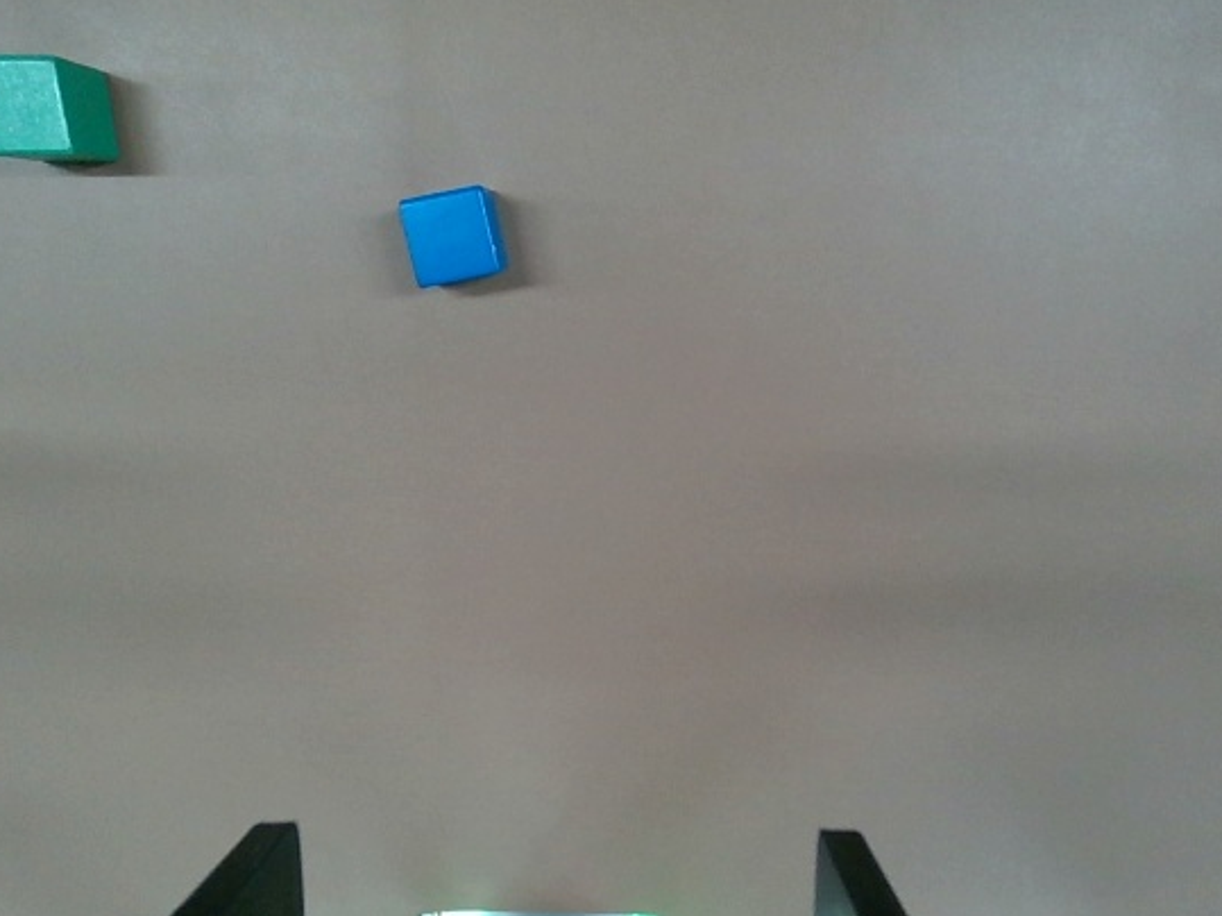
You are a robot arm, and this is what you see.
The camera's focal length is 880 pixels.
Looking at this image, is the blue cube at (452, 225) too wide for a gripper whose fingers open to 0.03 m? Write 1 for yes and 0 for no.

1

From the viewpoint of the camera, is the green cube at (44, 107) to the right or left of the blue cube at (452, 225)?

left

